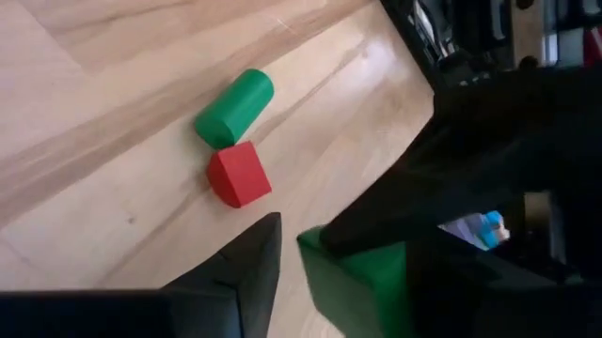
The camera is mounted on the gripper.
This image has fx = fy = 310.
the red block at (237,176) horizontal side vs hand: Left.
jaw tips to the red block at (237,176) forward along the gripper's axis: 8.5cm.
